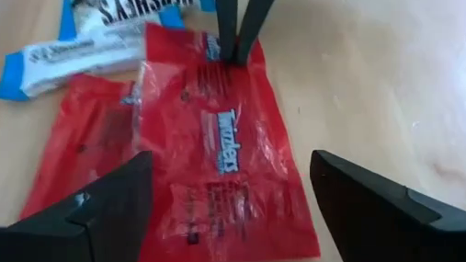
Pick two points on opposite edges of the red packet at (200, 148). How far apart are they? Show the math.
True size ≈ 5.8 cm
Edges: (141, 149), (290, 147)
Size in pixels = √((290 − 141)² + (149 − 147)²) = 149 px
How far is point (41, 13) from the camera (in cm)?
18.2
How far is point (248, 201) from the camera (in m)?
0.11
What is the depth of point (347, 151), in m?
0.12
